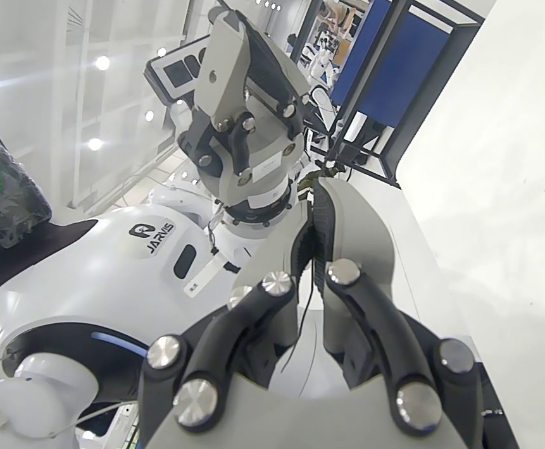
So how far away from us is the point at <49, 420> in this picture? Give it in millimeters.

353

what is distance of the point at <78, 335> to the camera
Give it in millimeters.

387

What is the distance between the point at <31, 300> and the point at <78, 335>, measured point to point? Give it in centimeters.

8.2

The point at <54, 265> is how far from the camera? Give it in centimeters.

42.9

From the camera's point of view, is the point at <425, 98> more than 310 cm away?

no

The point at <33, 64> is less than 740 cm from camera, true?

yes

